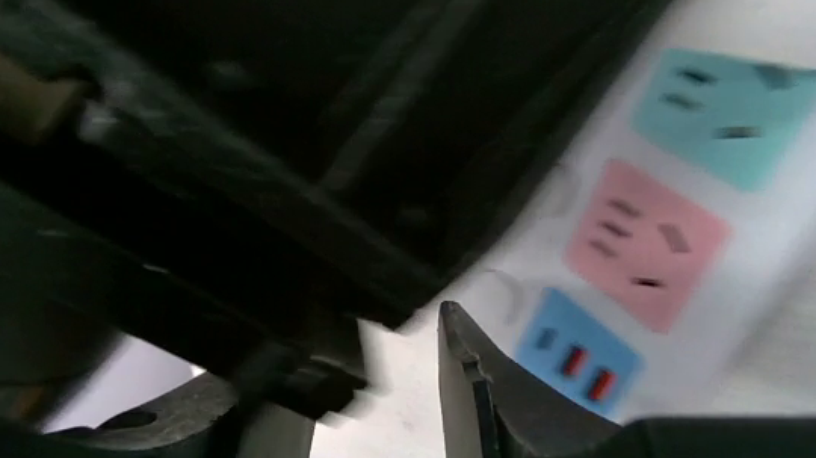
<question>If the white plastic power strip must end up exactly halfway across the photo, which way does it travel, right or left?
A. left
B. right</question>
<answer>A. left</answer>
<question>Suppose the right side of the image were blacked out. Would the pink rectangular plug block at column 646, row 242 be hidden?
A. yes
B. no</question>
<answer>A. yes</answer>
